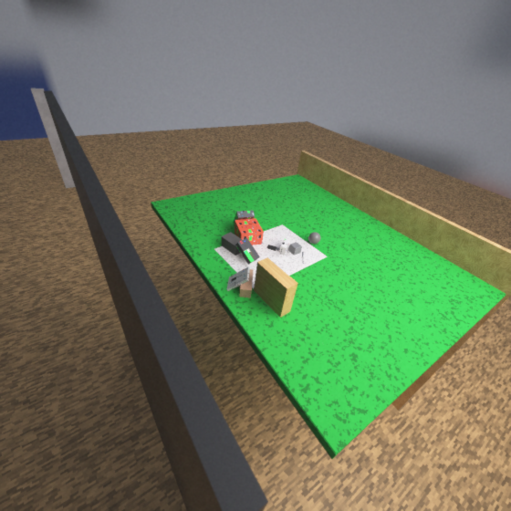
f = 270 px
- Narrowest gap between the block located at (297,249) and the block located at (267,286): 18.7 cm
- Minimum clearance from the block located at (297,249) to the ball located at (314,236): 6.3 cm
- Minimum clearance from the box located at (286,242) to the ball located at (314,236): 8.1 cm
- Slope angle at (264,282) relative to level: 90°
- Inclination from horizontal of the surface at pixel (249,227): 0°
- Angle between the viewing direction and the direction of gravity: 52°
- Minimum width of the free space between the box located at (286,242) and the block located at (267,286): 16.7 cm
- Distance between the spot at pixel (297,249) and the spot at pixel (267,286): 25.0 cm
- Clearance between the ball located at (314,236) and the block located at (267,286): 28.2 cm
